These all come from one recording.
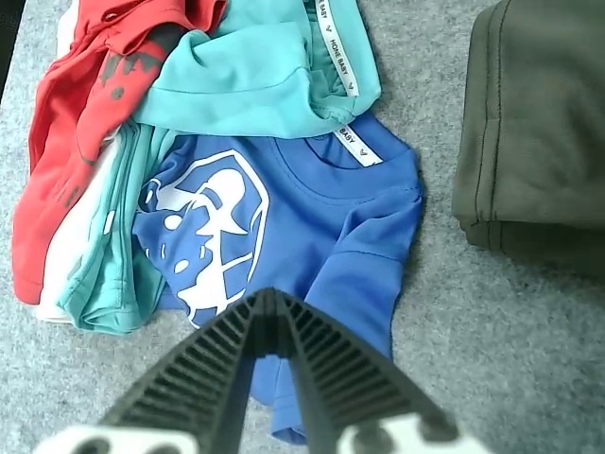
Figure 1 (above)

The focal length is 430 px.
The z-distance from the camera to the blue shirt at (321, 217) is 271 millimeters.
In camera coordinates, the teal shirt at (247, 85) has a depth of 278 millimeters.
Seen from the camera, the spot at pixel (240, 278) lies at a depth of 267 millimeters.
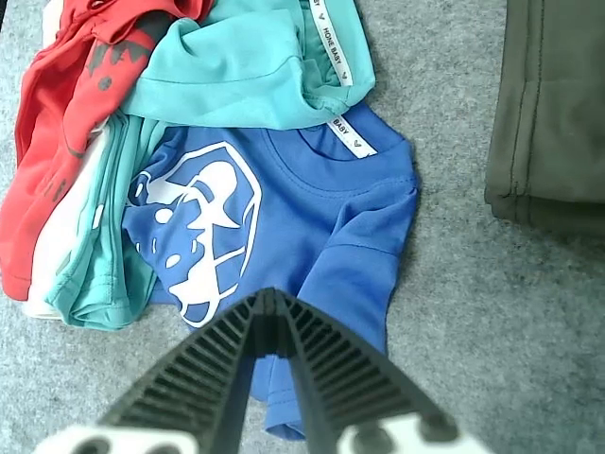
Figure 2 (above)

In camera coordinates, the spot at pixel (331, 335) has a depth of 104 millimeters.
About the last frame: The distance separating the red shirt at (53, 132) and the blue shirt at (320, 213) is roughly 213 millimeters.
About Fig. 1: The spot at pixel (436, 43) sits 273 millimeters from the camera.
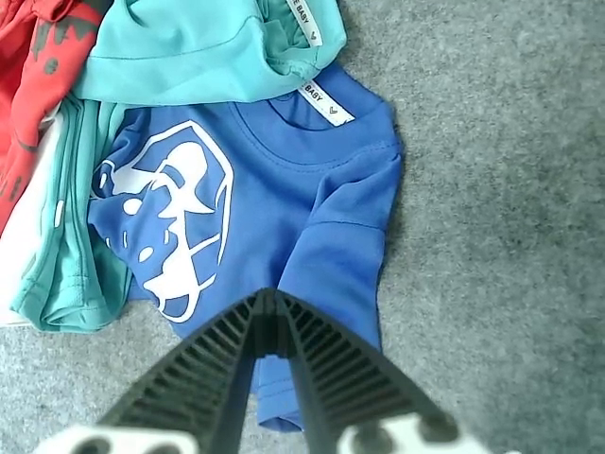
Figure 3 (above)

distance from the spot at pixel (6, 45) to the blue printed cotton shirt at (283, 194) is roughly 219 millimeters
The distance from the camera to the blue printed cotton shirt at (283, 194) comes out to 239 millimeters.
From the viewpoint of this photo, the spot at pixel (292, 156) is 252 millimeters away.
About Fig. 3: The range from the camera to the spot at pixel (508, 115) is 216 millimeters.
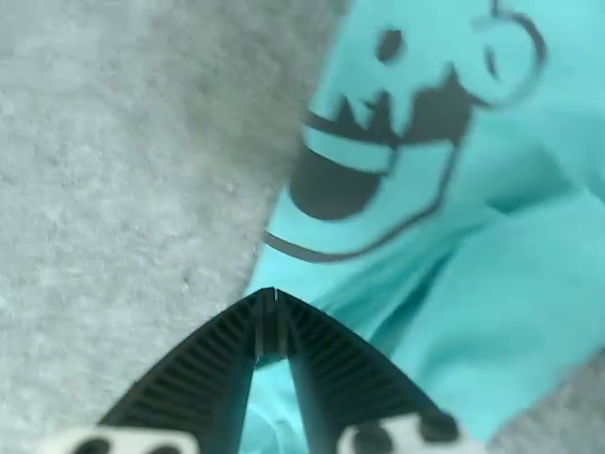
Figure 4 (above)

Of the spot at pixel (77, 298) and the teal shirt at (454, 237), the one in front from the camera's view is the teal shirt at (454, 237).
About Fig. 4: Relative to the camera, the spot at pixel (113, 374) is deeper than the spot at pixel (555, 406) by 37 millimeters.
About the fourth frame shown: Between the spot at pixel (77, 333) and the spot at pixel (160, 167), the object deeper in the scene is the spot at pixel (77, 333).
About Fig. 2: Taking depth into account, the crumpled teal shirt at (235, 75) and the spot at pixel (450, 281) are 180 millimeters apart.
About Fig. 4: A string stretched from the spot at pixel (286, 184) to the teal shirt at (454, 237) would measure 68 millimeters.
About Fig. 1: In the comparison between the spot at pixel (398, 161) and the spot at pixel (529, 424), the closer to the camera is the spot at pixel (529, 424).
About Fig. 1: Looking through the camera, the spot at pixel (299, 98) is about 246 millimeters away.
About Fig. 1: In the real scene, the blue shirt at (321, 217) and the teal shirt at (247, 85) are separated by 99 millimeters, point to point.
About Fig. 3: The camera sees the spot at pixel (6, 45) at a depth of 284 millimeters.
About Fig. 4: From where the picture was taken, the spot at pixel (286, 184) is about 173 millimeters away.
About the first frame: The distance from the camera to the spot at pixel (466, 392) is 227 millimeters.
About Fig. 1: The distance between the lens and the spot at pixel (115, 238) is 279 millimeters.
